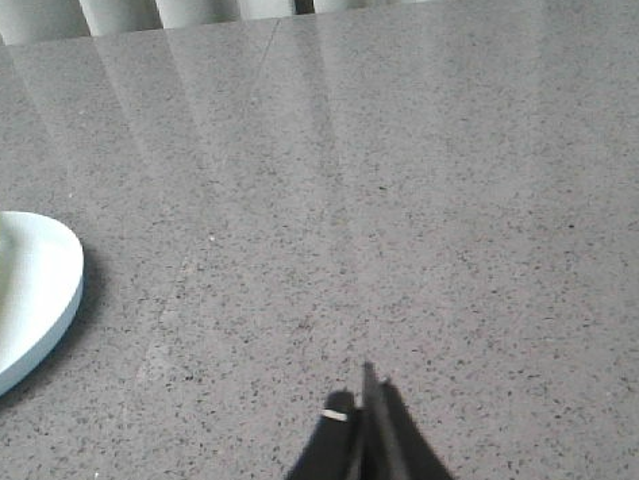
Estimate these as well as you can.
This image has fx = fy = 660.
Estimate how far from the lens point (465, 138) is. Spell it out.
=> forty-nine centimetres
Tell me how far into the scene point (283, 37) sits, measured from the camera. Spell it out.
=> seventy-one centimetres
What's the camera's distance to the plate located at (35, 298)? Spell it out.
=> forty centimetres
